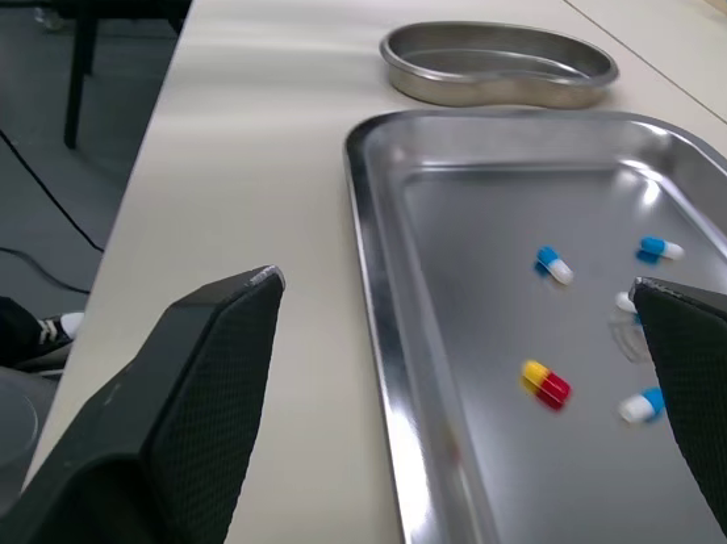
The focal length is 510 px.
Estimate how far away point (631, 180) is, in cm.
30.1
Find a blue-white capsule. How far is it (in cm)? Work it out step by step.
Position in the image: (655, 246)
Edges: (640, 241), (683, 255)
Size in the image = sqrt((683 - 640)^2 + (255 - 241)^2) = 45 px
Physical size: about 2.3 cm
Depth = focal length * physical size / size in the image = 510 * 2.3 / 45 = 26.1 cm
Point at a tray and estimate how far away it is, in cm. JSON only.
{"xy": [506, 480], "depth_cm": 15.8}
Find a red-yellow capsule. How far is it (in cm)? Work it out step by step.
Position in the image: (542, 381)
Edges: (522, 367), (566, 401)
Size in the image = sqrt((566 - 522)^2 + (401 - 367)^2) = 56 px
Physical size: about 1.9 cm
Depth = focal length * physical size / size in the image = 510 * 1.9 / 56 = 17.3 cm
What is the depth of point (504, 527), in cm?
14.7
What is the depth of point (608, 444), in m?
0.171
